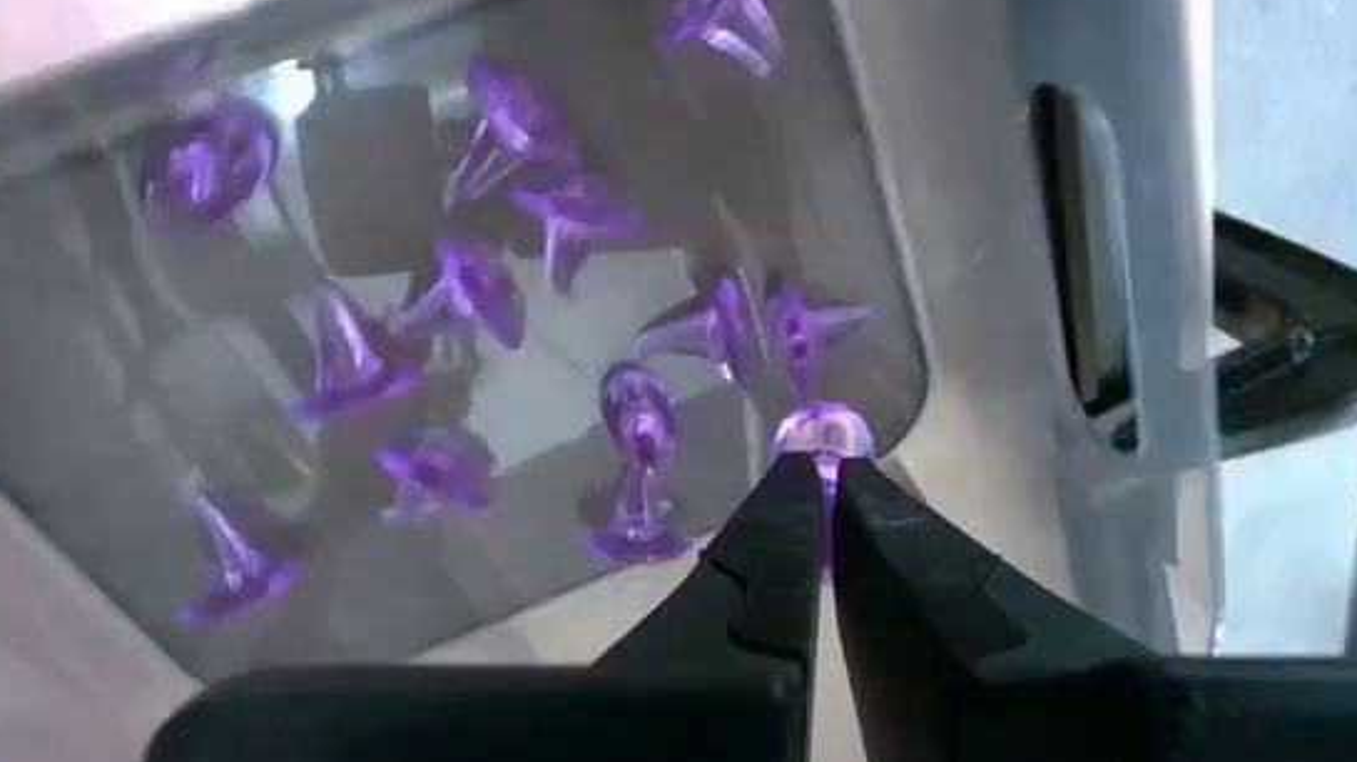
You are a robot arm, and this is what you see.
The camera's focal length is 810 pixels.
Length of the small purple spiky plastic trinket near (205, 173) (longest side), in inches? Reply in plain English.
About 1.0 inches, I think.
